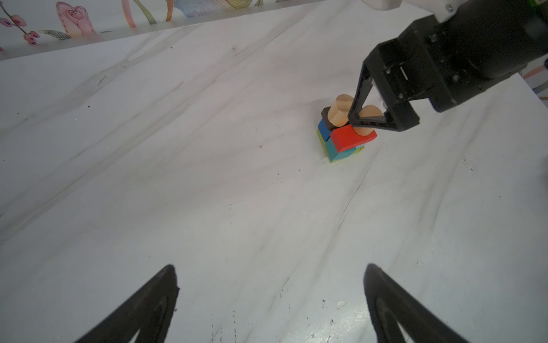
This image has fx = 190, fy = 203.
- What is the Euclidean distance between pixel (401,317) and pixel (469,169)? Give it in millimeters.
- 421 mm
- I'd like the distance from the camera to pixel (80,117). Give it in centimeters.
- 30.9 cm
